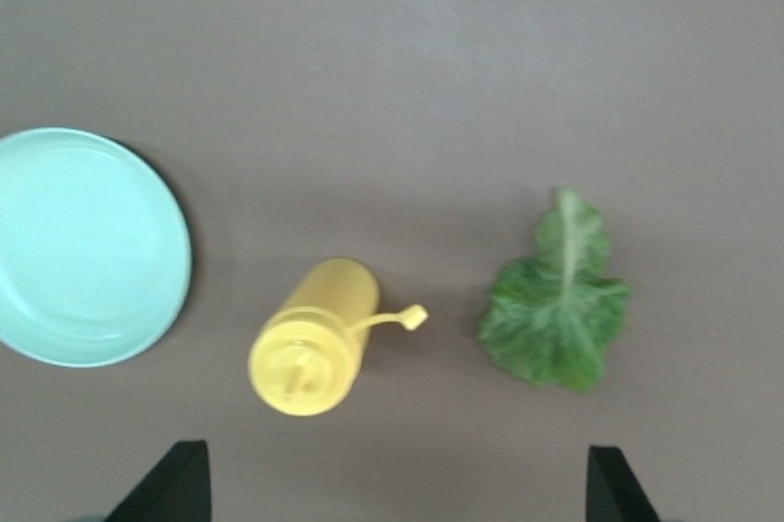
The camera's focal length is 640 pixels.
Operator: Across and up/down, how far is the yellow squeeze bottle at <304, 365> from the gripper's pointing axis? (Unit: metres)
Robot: 0.071 left, then 0.045 down
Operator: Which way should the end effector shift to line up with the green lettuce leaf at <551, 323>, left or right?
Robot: right
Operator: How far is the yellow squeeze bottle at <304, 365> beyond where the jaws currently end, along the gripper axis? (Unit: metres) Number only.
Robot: 0.209
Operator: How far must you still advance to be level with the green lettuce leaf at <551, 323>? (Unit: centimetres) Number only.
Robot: 36.0
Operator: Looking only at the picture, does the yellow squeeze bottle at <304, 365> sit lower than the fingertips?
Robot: no
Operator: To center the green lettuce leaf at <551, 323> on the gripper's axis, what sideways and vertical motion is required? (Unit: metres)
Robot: 0.100 right, then 0.061 down
